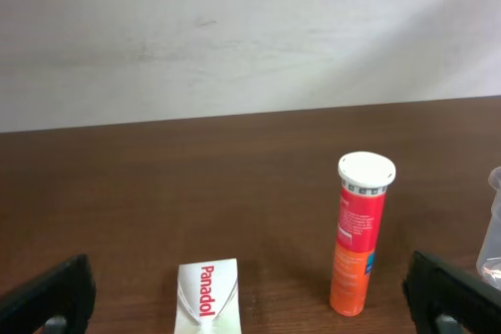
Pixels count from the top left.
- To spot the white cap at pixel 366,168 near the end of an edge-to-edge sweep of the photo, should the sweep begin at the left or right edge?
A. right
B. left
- B. left
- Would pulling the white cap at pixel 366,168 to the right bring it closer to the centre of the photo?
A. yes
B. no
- B. no
